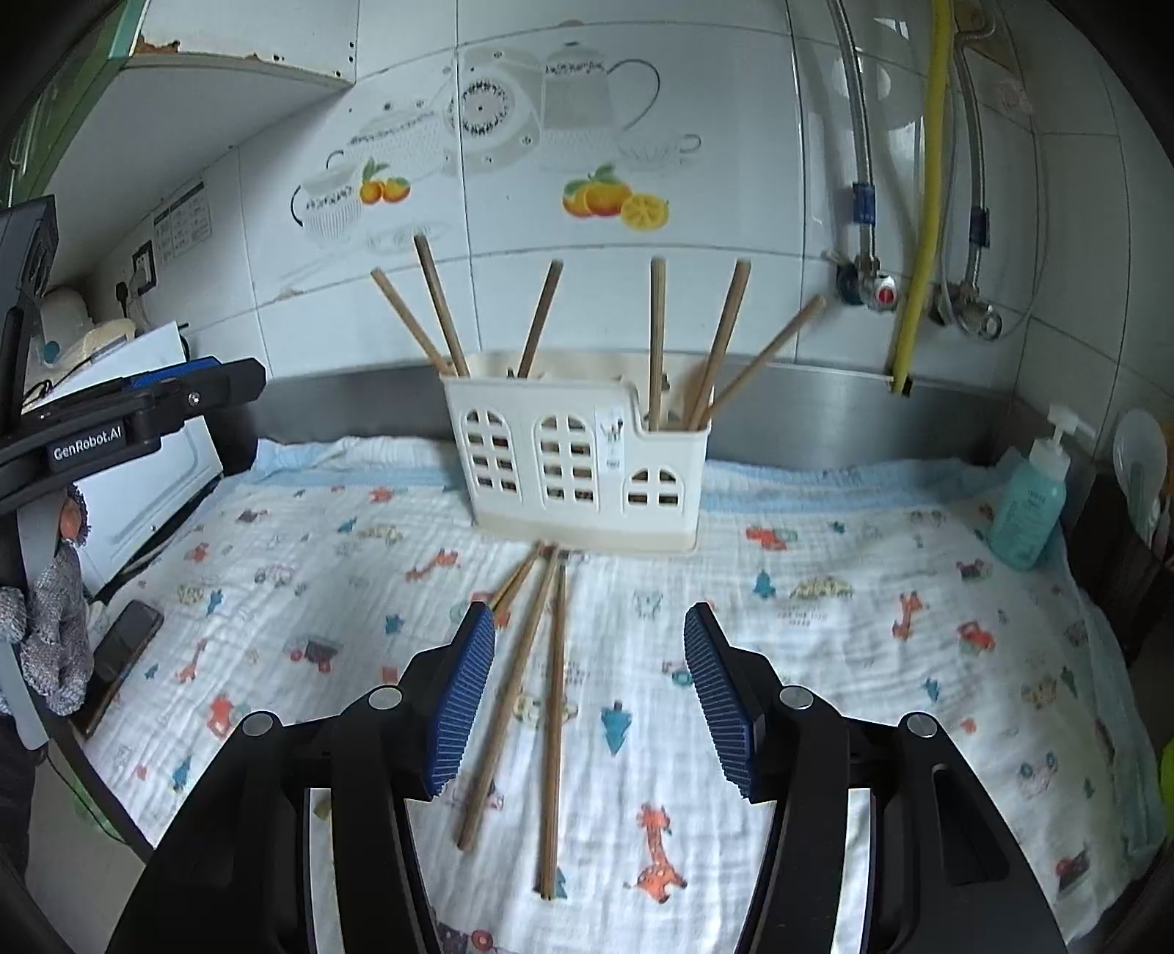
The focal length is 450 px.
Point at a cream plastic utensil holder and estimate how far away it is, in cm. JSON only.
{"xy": [560, 459], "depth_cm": 31.8}
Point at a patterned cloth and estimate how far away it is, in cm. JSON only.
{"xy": [344, 558], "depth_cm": 35.9}
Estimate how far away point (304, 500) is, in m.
0.445
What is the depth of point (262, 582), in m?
0.334
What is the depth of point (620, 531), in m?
0.344
